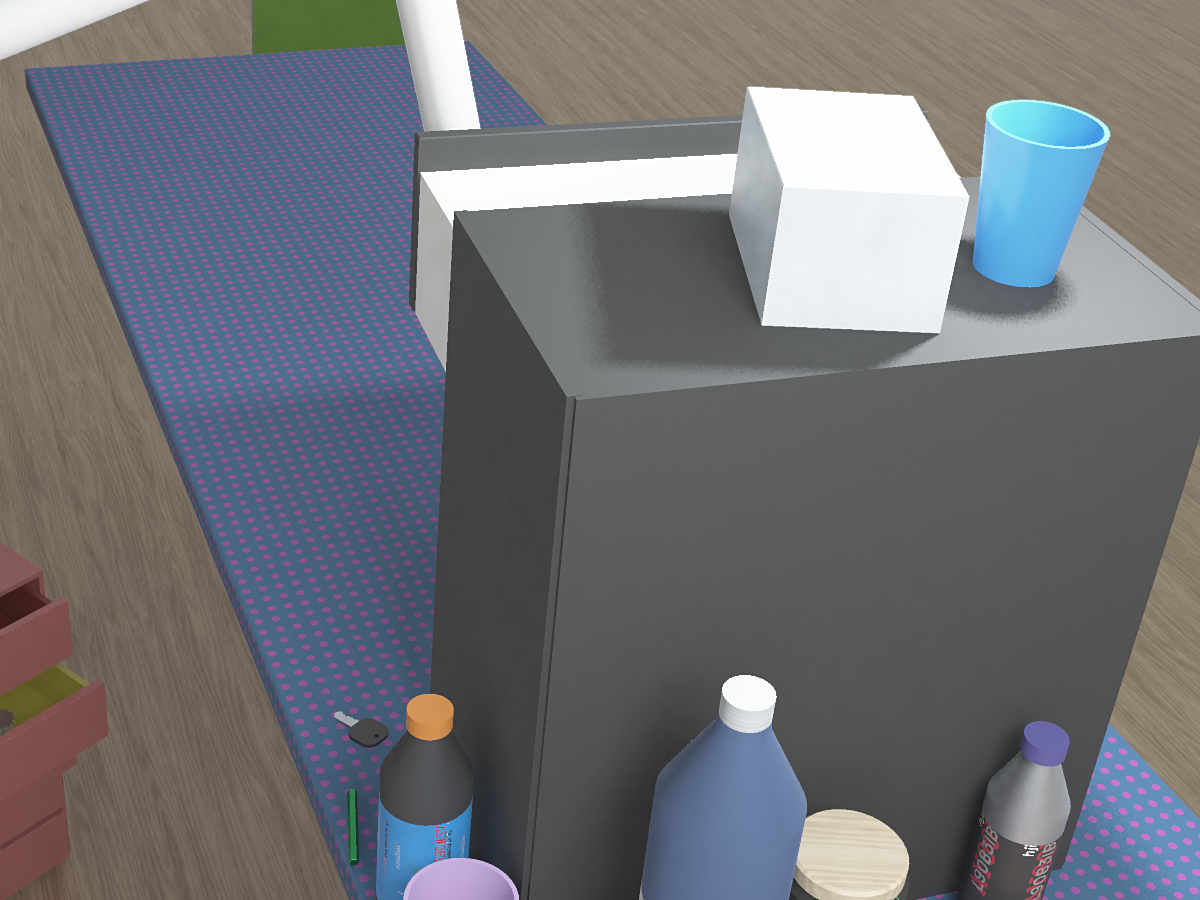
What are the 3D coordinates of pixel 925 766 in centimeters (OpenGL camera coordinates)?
(22.0, -21.4, -122.2)

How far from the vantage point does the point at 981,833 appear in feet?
4.04

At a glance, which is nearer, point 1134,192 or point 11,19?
point 11,19

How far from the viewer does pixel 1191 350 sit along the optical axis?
3.579ft

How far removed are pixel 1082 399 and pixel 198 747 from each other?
1.88 metres

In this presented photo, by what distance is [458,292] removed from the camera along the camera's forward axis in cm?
114.8

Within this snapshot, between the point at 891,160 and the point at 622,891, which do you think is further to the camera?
the point at 622,891

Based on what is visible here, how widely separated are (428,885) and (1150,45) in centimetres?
517.6

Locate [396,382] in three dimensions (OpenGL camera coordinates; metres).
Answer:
(-0.207, 0.069, -1.840)

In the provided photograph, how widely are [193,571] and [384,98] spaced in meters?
0.96

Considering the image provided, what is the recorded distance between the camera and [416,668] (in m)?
1.47

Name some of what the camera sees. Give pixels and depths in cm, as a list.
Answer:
- cup [1033,187]: 107.6 cm
- key [363,730]: 139.4 cm

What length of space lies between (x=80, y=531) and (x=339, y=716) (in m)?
1.82

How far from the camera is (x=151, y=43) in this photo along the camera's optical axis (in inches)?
196.61

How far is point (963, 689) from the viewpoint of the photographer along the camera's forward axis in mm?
1192

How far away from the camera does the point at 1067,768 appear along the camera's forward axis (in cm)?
127.6

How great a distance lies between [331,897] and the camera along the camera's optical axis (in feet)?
8.04

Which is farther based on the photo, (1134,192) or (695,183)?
(1134,192)
